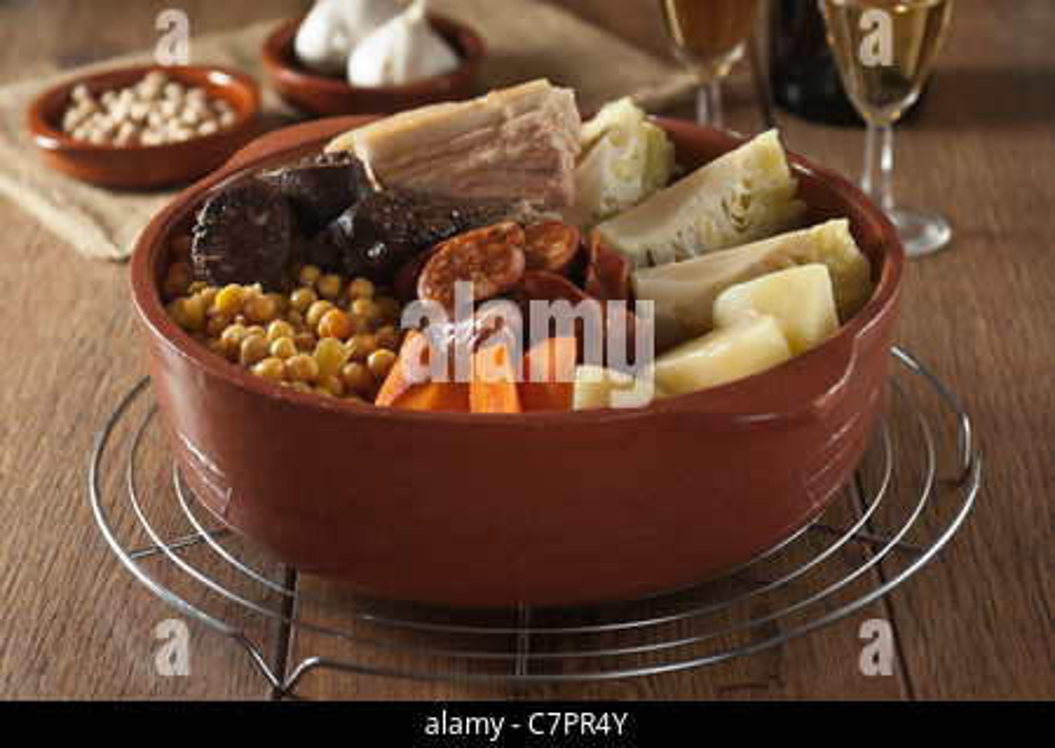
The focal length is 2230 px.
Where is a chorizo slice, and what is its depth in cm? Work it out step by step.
Position in the image: (474, 263)
Edge pixels: (418, 291), (523, 242)
Span in the image = √((523 - 418)² + (291 - 242)²) = 116 px
Physical span ≈ 4.2 cm
Depth = focal length × physical span / span in the image = 2230 × 4.2 / 116 = 80.7 cm
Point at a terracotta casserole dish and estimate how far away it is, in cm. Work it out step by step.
Position in the image: (523, 463)
Edge pixels: (179, 449), (861, 442)
Span in the image = √((861 - 179)² + (449 - 442)²) = 682 px
Physical span ≈ 22.1 cm
Depth = focal length × physical span / span in the image = 2230 × 22.1 / 682 = 72.3 cm
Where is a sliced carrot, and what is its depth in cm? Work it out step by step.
Position in the image: (404, 369)
Edge pixels: (383, 406), (423, 336)
Span in the image = √((423 - 383)² + (406 - 336)²) = 81 px
Physical span ≈ 2.8 cm
Depth = focal length × physical span / span in the image = 2230 × 2.8 / 81 = 77.1 cm
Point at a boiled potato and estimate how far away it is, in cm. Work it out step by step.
Position in the image: (723, 355)
Edge pixels: (655, 378), (786, 338)
Span in the image = √((786 - 655)² + (378 - 338)²) = 137 px
Physical span ≈ 4.6 cm
Depth = focal length × physical span / span in the image = 2230 × 4.6 / 137 = 74.9 cm
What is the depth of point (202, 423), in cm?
74.3
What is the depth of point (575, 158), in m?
0.866
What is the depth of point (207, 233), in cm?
81.5
